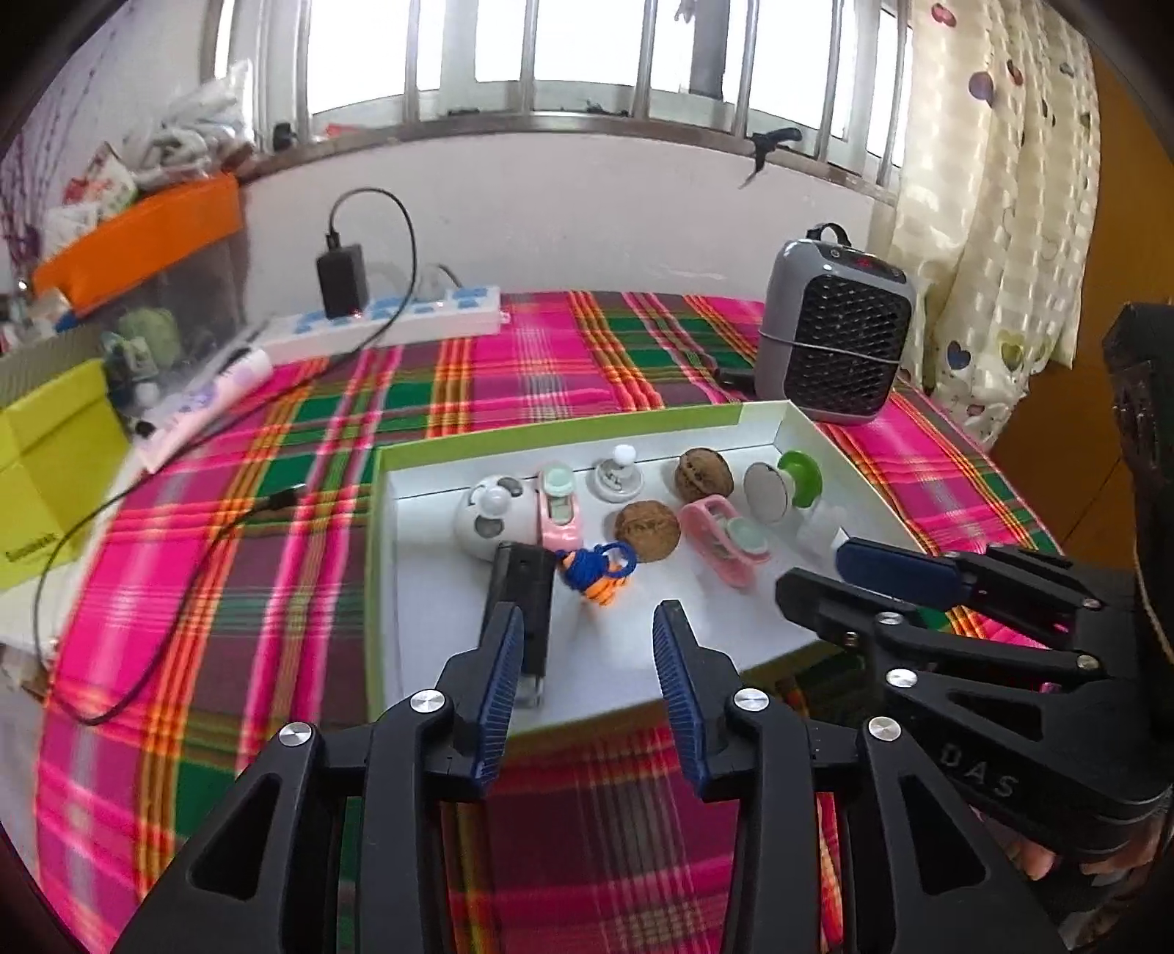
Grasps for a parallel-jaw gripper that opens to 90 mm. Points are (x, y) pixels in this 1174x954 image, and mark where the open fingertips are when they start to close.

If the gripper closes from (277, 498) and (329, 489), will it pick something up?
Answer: No

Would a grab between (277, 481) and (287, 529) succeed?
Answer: Yes

